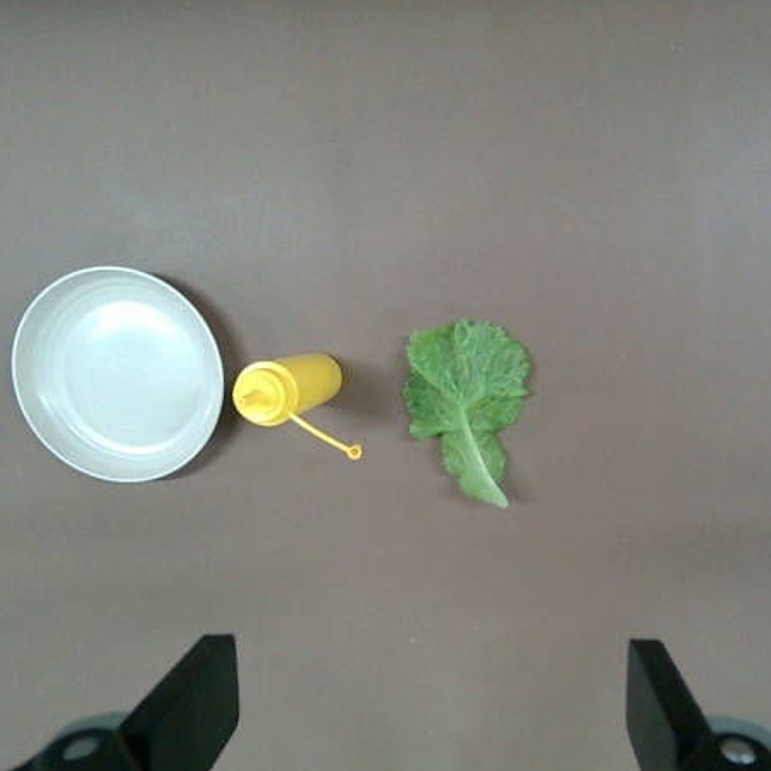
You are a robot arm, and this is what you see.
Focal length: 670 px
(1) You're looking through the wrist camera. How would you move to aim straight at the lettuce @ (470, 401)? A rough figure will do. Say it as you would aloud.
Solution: right four millimetres, then up nineteen millimetres
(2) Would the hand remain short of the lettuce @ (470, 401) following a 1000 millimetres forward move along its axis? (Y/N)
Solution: N
